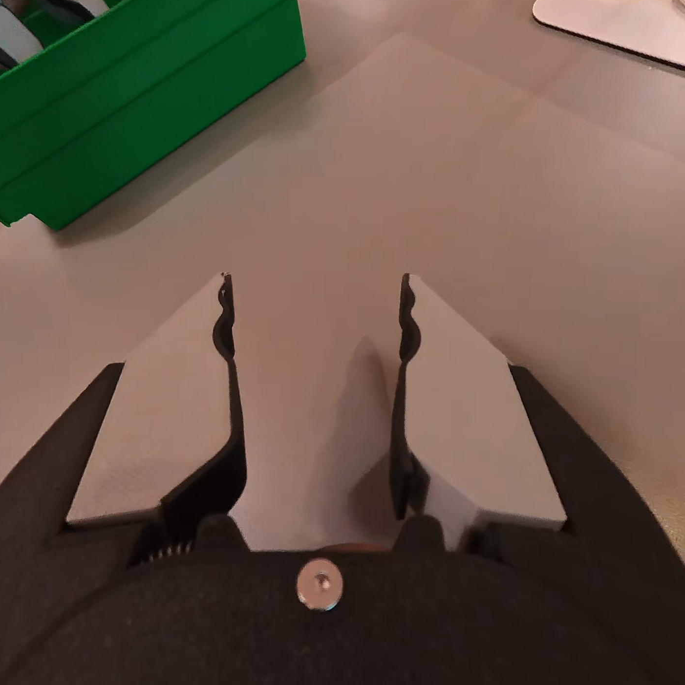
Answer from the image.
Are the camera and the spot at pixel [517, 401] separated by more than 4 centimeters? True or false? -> True.
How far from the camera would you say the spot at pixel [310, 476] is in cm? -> 17.9
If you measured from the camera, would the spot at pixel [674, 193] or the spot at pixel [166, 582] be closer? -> spot at pixel [166, 582]
